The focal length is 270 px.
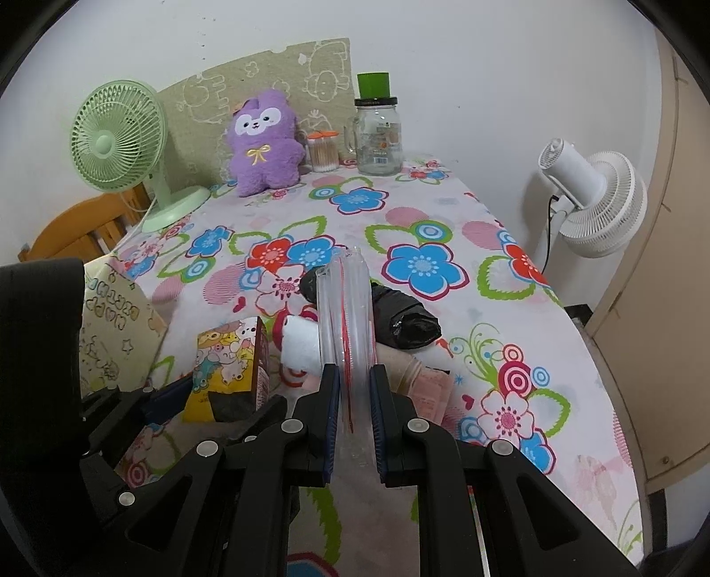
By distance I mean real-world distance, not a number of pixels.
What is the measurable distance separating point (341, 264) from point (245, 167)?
1.312 feet

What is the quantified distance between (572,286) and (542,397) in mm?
1054

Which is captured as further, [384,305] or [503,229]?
[503,229]

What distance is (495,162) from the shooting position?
1.776 feet

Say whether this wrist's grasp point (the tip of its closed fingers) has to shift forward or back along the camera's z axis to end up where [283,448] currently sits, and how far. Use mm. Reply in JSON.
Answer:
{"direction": "back", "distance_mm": 62}

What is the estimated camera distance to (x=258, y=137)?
0.395 metres

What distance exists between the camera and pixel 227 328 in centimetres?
16.8

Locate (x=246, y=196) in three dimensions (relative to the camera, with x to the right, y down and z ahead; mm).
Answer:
(-195, -198, 447)

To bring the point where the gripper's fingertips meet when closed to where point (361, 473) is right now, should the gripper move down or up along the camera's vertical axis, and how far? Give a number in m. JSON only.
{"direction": "down", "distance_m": 0.059}

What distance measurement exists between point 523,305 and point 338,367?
7.08 inches

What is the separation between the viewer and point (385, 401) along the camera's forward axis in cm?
9.1

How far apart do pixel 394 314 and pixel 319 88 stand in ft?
1.724

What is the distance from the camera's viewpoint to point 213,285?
0.267 meters

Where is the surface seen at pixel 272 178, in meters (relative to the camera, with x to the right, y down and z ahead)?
(-0.141, -0.219, 0.428)

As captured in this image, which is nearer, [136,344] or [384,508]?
[384,508]

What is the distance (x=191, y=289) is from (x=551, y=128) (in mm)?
838

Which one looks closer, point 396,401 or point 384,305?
point 396,401

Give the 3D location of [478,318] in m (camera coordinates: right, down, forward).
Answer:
(0.100, 0.011, 0.203)

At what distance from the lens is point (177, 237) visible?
0.378 m

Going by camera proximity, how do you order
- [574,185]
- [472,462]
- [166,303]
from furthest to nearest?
[574,185] > [166,303] > [472,462]

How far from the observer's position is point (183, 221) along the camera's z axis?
425 millimetres

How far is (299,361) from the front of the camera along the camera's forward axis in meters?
0.179

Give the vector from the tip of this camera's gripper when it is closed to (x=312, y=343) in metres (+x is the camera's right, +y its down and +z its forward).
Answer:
(-0.027, -0.011, 0.045)

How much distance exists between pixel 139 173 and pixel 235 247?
281 mm

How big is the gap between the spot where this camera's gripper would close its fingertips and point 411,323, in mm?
51

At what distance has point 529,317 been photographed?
0.643 ft

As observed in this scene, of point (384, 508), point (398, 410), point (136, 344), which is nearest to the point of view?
point (398, 410)
